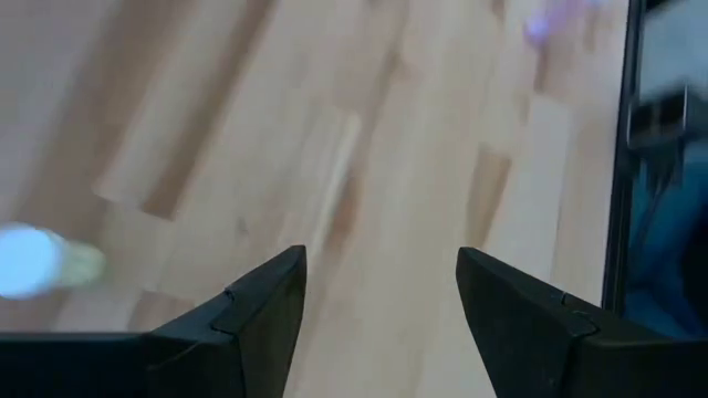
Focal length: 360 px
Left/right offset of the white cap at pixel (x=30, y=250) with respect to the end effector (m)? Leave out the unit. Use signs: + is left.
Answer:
+0.140
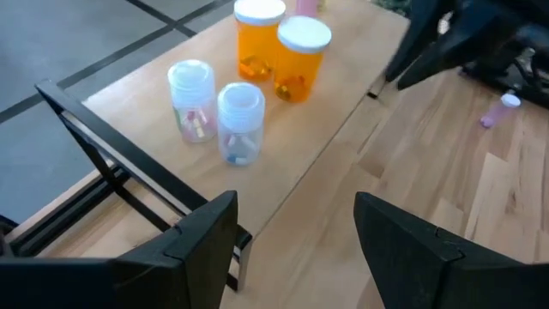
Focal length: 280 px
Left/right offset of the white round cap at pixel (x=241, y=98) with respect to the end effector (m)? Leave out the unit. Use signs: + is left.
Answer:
+0.035
